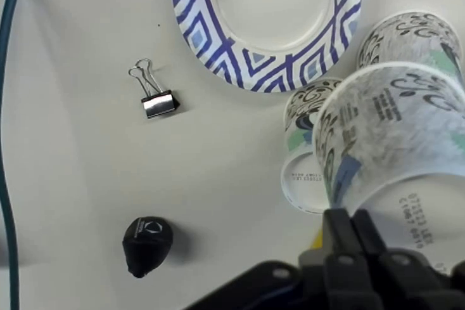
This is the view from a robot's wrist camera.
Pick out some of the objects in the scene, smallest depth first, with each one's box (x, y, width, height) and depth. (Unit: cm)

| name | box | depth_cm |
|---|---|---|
| black binder clip | [129, 58, 51, 61] | 46.1 |
| small black object | [122, 217, 51, 61] | 52.5 |

